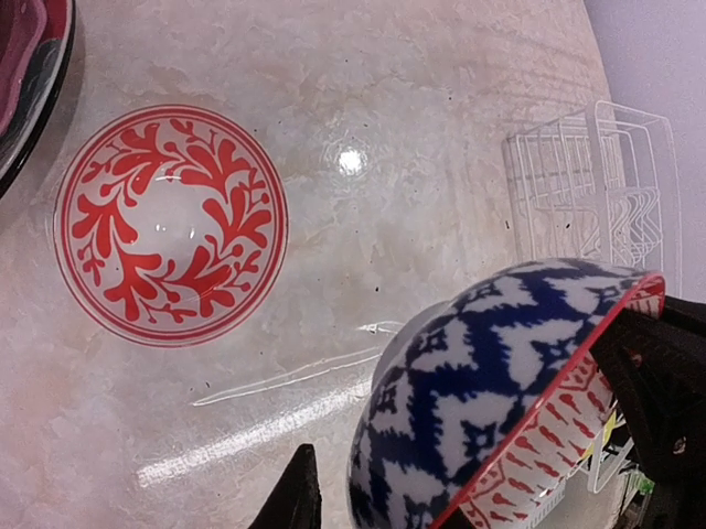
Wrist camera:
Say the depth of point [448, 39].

It's 32.1cm away.

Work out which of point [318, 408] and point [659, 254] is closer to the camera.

Point [318, 408] is in front.

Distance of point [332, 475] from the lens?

Depth: 28.2cm.

